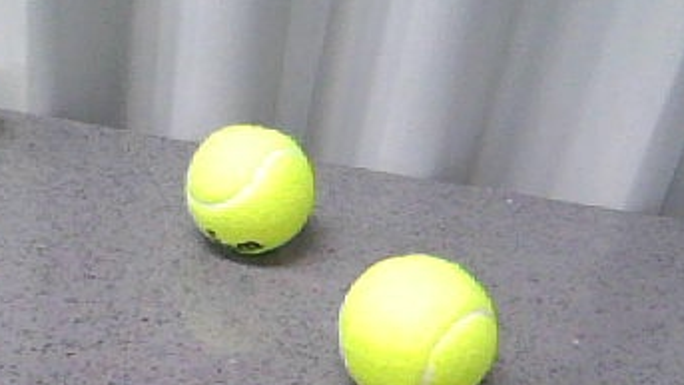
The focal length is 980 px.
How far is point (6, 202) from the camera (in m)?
0.54
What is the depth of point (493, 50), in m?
0.62
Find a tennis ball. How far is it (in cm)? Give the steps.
Pixel: (415, 316)
Edge pixels: (340, 332), (495, 332)
Apparent size = 495 - 340 = 155 px
True size ≈ 6.4 cm
Distance from the camera = focal length × true size / apparent size = 980 × 6.4 / 155 = 40.5 cm
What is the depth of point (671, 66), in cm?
59.9
